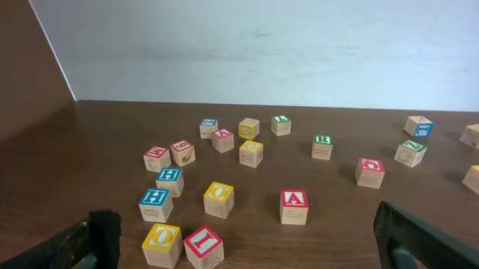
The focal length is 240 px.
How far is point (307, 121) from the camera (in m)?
0.539
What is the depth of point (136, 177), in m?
0.385
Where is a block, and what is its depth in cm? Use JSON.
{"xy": [293, 199], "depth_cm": 29.6}
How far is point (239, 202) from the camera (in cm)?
33.3
